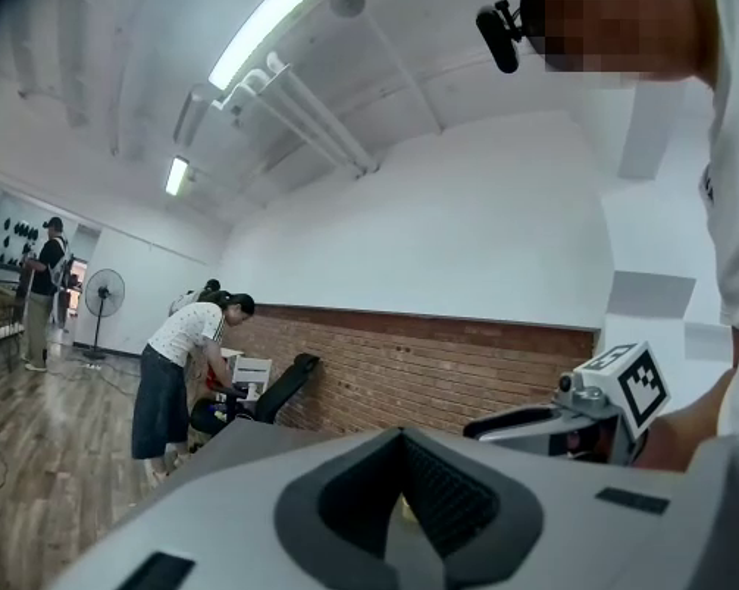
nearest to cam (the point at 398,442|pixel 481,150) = the point at 398,442
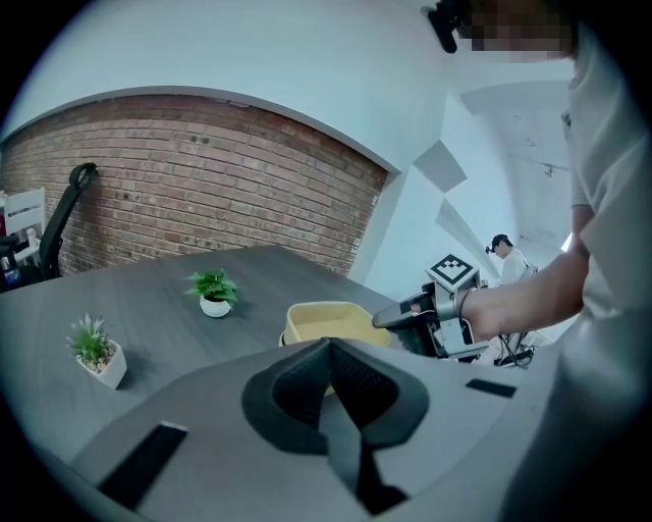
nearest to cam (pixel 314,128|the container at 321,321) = the container at 321,321
